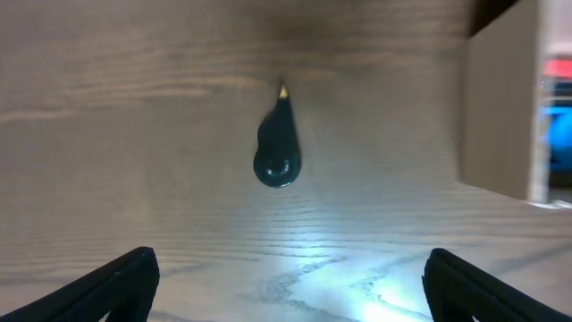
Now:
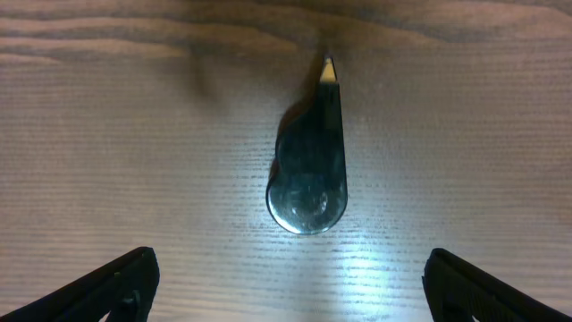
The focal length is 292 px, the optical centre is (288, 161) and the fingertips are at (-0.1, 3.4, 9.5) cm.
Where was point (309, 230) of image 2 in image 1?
[279, 184]
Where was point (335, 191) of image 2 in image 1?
[292, 158]
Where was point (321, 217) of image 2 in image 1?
[286, 175]
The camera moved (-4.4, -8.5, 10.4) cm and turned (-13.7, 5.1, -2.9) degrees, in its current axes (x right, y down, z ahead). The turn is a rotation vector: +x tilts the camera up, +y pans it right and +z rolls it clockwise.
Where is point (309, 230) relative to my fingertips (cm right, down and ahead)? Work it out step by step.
In image 1: (279, 184)
Lens distortion: small
With the camera's turn undone = (279, 184) rotated by (13.7, -5.1, 2.9) degrees = (253, 112)
Disparity in y = 112 - 230 = -118 px
Pixels from centre = 112 - 161 = -49 px
Depth = (focal length × move down - pixels from centre × move ahead) / disparity = (292 × (-8.5) - (-49) × 10.4) / (-118) = (-2482 - (-509.6)) / (-118) = -1972.4 / (-118) = 16.7 cm
Right of the camera = (x - centre x) × depth / focal length = (309 - 288) × 16.7 / 292 = 1.2 cm
Down from the camera = (y - centre y) × depth / focal length = (230 - 161) × 16.7 / 292 = 3.9 cm
Offset = (right, down, depth) - fingertips = (1.2, 3.9, 16.7) - (-0.1, 3.4, 9.5) = (1.3, 0.5, 7.2) cm
Between the fingers? no
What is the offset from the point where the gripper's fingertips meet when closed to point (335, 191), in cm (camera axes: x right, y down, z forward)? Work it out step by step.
In image 1: (292, 158)
Lens distortion: small
With the camera's turn undone = (292, 158) rotated by (13.7, -5.1, 2.9) degrees = (268, 86)
Disparity in y = 86 - 191 = -105 px
Pixels from centre = 86 - 161 = -75 px
Depth = (focal length × move down - pixels from centre × move ahead) / disparity = (292 × (-8.5) - (-75) × 10.4) / (-105) = (-2482 - (-780)) / (-105) = -1702 / (-105) = 16.2 cm
Right of the camera = (x - centre x) × depth / focal length = (335 - 288) × 16.2 / 292 = 2.6 cm
Down from the camera = (y - centre y) × depth / focal length = (191 - 161) × 16.2 / 292 = 1.7 cm
Offset = (right, down, depth) - fingertips = (2.6, 1.7, 16.2) - (-0.1, 3.4, 9.5) = (2.7, -1.7, 6.7) cm
Between the fingers? no
